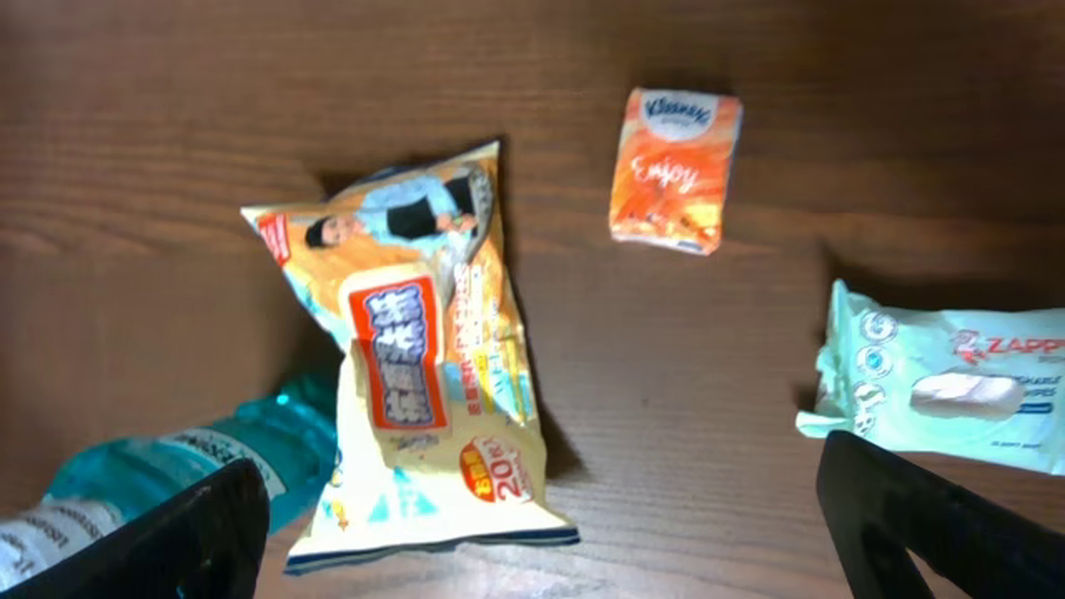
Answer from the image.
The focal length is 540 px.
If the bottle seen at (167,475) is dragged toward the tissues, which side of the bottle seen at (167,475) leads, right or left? right
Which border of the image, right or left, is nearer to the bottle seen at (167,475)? left
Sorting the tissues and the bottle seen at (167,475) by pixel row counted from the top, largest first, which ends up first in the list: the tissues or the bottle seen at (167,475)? the bottle
